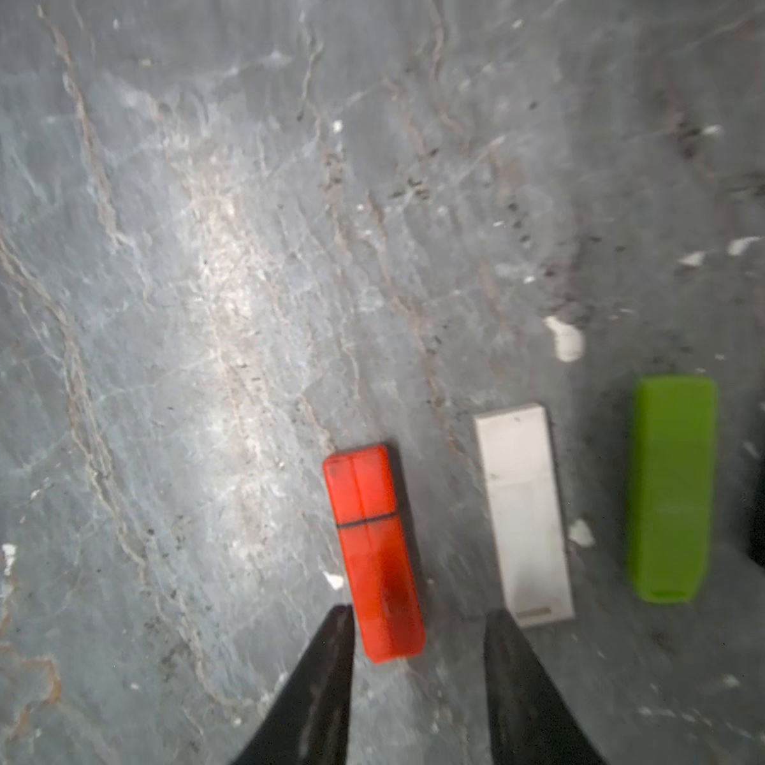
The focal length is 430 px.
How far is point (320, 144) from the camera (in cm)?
10.9
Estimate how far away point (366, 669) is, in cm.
12.7
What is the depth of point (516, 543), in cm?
12.3
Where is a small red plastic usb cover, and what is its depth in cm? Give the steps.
Position in the image: (387, 614)
Edges: (353, 451), (399, 657)
Span in the image = √((399 − 353)² + (657 − 451)²) = 211 px
Physical span ≈ 5.5 cm
Distance = focal length × physical span ÷ span in the image = 430 × 5.5 ÷ 211 = 11.2 cm
